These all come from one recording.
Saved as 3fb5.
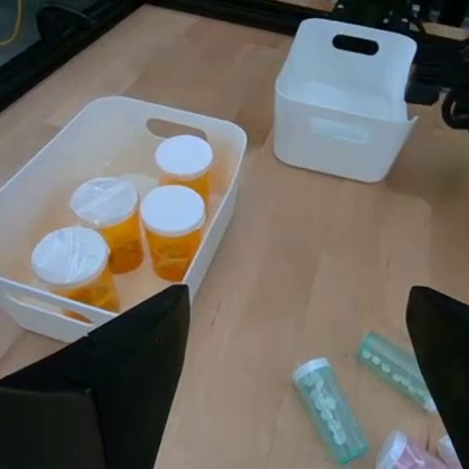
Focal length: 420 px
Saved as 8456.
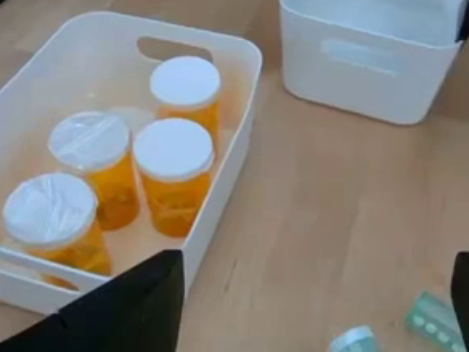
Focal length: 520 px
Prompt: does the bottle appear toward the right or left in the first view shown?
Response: left

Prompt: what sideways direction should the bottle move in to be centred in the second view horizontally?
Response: right

